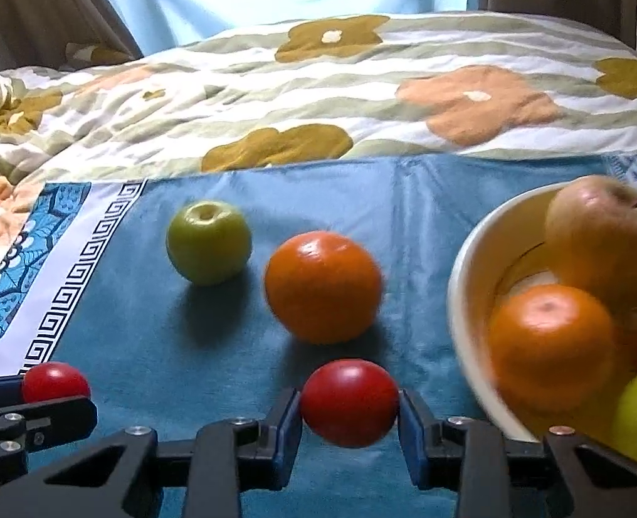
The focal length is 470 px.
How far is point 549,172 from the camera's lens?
319mm

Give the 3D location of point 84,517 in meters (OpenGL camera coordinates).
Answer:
(-0.035, -0.037, -0.055)

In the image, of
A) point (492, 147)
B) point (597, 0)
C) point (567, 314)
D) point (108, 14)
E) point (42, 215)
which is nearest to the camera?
point (567, 314)

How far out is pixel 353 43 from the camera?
1.017 m

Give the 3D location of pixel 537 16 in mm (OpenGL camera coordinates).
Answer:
(582, 675, -1053)

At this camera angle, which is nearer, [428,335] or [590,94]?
[428,335]

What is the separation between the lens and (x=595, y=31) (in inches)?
39.10

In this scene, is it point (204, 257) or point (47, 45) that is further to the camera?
point (47, 45)

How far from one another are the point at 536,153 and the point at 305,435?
1.986 ft

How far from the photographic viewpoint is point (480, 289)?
22.7 cm

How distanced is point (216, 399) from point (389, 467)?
9.7 centimetres

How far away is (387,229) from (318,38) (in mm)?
931

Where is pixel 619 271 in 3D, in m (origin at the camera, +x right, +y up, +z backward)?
(0.138, -0.004, -0.183)

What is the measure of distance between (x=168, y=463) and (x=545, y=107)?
0.826m

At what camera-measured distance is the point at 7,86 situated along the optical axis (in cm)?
108.1

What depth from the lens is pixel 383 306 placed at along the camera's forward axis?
0.838 ft

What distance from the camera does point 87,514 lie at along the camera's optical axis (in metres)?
0.056

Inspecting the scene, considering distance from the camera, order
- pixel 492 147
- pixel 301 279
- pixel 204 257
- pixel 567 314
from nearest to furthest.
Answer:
pixel 567 314, pixel 301 279, pixel 204 257, pixel 492 147

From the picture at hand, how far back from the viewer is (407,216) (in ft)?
1.003

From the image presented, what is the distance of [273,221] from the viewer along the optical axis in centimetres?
32.6

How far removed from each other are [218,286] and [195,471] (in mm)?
221

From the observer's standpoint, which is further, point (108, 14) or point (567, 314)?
point (108, 14)

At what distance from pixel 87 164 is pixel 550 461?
0.997m
